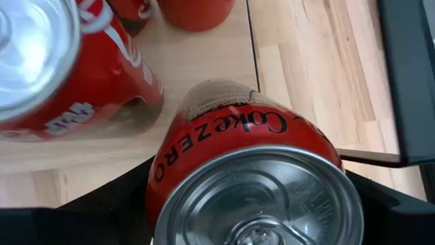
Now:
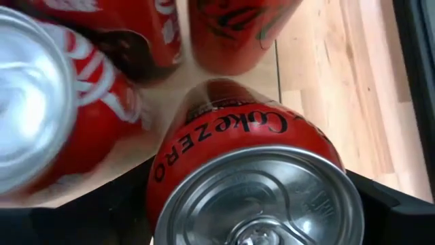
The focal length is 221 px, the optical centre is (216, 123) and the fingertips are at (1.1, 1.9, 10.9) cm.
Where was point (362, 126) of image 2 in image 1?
[342, 77]
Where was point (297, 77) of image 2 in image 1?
[273, 32]
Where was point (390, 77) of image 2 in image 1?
[368, 22]
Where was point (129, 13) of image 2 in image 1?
out of view
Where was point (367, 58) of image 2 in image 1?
[344, 5]
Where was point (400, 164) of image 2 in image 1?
[381, 110]
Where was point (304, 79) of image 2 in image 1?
[281, 34]
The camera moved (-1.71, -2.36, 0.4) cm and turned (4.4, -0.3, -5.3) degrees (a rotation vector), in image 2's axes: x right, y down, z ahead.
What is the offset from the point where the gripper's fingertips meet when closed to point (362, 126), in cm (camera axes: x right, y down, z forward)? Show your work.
In image 1: (342, 77)
Lens distortion: small
With the camera's turn undone = (342, 77) rotated by (-4.4, 0.3, 5.3) degrees = (345, 106)
Disparity in y = 106 - 126 = -20 px
Pixels from centre = 106 - 123 = -17 px
Depth = (focal length * move down - pixels from centre * move ahead) / disparity = (221 * (-2.36) - (-17) * 0.4) / (-20) = (-521.56 - (-6.8)) / (-20) = -514.76 / (-20) = 25.7 cm
Right of the camera ~ 17.1 cm
Down from the camera ~ 0.4 cm
From the fingertips = (right, down, depth) - fingertips = (17.1, 0.4, 25.7) - (1.1, 1.9, 10.9) = (16.0, -1.5, 14.8) cm
Between the fingers? no
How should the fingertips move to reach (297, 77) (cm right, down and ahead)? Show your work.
In image 1: (273, 32)
Lens distortion: small
With the camera's turn undone = (273, 32) rotated by (-4.4, 0.3, 5.3) degrees = (280, 57)
Disparity in y = 57 - 77 = -20 px
Pixels from centre = 57 - 123 = -66 px
Depth = (focal length * move down - pixels from centre * move ahead) / disparity = (221 * (-2.36) - (-66) * 0.4) / (-20) = (-521.56 - (-26.4)) / (-20) = -495.16 / (-20) = 24.8 cm
Right of the camera = (x - centre x) * depth / focal length = (297 - 216) * 24.8 / 221 = 9.1 cm
Down from the camera = (y - centre y) * depth / focal length = (77 - 123) * 24.8 / 221 = -5.2 cm
From the fingertips = (right, down, depth) - fingertips = (9.1, -5.2, 24.8) - (1.1, 1.9, 10.9) = (8.0, -7.1, 13.9) cm
Between the fingers? no
